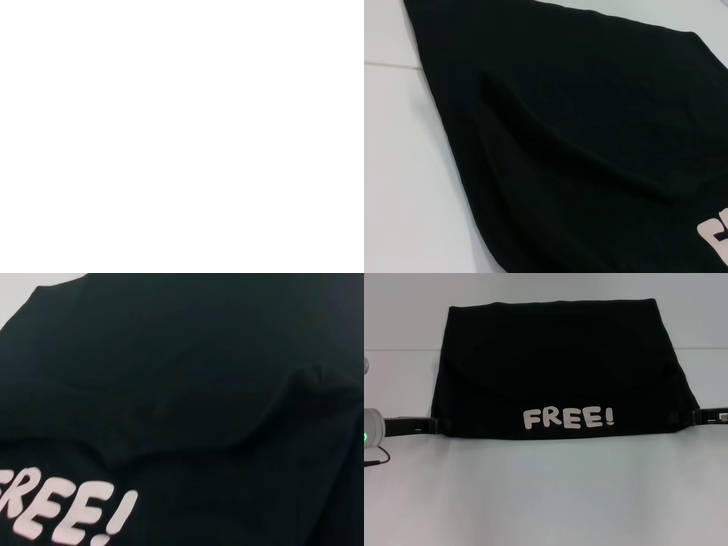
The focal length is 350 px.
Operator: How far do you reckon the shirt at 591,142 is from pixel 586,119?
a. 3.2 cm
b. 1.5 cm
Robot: a
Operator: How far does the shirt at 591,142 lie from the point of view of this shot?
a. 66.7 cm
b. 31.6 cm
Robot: b
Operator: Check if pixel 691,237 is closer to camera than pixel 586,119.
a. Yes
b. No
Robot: a
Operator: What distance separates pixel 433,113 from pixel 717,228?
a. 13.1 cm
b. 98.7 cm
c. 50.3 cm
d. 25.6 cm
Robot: d
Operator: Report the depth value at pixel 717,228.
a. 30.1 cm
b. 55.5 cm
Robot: a
